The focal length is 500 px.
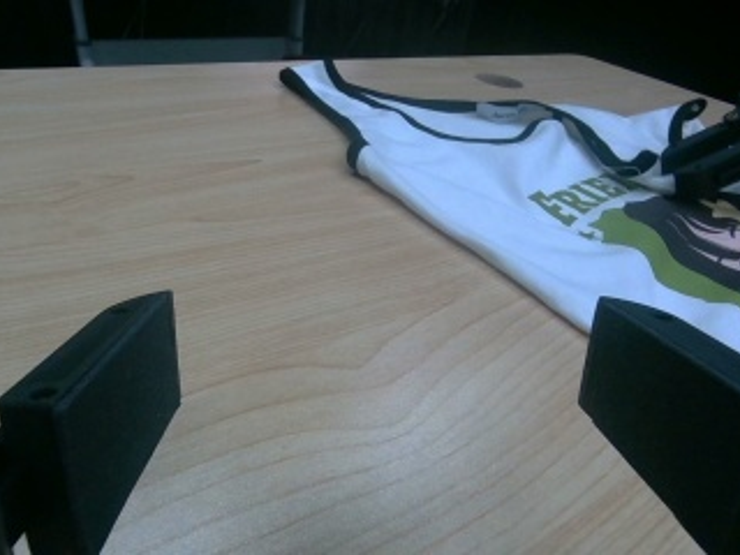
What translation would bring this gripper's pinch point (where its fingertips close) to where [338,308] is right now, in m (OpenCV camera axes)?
(-0.013, 0.004, 0.082)

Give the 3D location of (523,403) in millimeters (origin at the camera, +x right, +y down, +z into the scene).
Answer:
(51, 42, 173)

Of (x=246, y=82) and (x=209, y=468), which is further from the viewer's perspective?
(x=246, y=82)

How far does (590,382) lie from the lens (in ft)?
0.33

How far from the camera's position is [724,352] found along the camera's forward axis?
3.07 inches

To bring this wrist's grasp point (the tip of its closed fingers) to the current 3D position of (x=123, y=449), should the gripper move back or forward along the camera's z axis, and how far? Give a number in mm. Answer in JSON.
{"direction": "back", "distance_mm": 40}

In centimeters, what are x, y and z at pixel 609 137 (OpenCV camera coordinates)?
(18.2, -10.7, 39.7)

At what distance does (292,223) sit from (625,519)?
0.567 ft

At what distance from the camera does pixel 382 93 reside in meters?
0.43

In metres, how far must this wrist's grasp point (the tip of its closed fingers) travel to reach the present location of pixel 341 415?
0.06

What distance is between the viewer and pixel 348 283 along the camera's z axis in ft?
0.69

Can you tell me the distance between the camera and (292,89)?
40.3cm

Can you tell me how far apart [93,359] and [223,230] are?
165 millimetres

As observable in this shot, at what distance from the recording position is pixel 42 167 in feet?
0.81

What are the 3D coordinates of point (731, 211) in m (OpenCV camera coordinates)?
(0.225, -0.041, 0.331)

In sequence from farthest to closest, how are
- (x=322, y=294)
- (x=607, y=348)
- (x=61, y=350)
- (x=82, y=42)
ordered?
(x=82, y=42)
(x=322, y=294)
(x=607, y=348)
(x=61, y=350)

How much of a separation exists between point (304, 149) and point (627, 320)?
255 mm

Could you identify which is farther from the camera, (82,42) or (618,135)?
(82,42)

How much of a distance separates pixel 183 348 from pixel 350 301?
0.218 feet

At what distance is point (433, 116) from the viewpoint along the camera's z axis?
0.40 metres

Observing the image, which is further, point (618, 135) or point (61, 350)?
point (618, 135)

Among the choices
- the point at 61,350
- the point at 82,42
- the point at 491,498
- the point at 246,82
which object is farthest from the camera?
the point at 82,42

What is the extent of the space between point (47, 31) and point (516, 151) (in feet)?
5.84

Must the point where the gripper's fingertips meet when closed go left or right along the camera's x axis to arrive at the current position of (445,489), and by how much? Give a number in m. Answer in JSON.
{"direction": "right", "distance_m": 0.020}

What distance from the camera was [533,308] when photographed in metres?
0.22

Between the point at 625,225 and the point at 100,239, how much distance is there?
0.27 metres

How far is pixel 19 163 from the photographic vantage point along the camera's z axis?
24.6 cm
